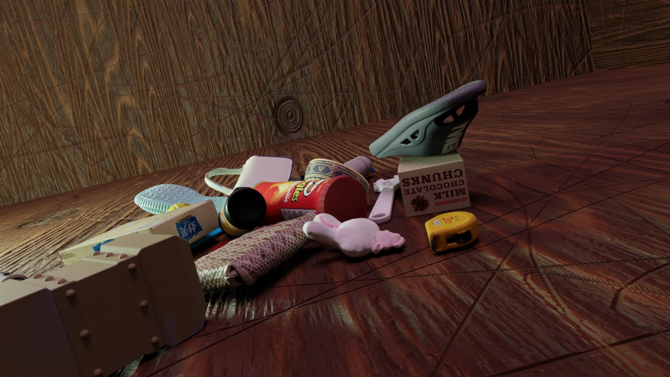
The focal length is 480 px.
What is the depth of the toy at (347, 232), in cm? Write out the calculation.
Edges: (302, 229), (405, 242)
Actual size parallel to the image plane ≈ 13.0 cm
Apparent size = √((405 − 302)² + (242 − 229)²) = 104 px
Distance = focal length × actual size ÷ apparent size = 480 × 13.0 ÷ 104 = 60.0 cm
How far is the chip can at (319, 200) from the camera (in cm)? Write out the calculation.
Edges: (265, 204), (367, 196)
Actual size parallel to the image plane ≈ 16.0 cm
Apparent size = √((367 − 265)² + (204 − 196)²) = 102 px
Distance = focal length × actual size ÷ apparent size = 480 × 16.0 ÷ 102 = 75.3 cm
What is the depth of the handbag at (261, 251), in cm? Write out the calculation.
Edges: (197, 271), (314, 216)
Actual size parallel to the image plane ≈ 16.6 cm
Apparent size = √((314 − 197)² + (271 − 216)²) = 129 px
Distance = focal length × actual size ÷ apparent size = 480 × 16.6 ÷ 129 = 61.8 cm
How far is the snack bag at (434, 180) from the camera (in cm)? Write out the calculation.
Edges: (400, 188), (466, 177)
Actual size parallel to the image plane ≈ 11.2 cm
Apparent size = √((466 − 400)² + (188 − 177)²) = 67 px
Distance = focal length × actual size ÷ apparent size = 480 × 11.2 ÷ 67 = 80.2 cm
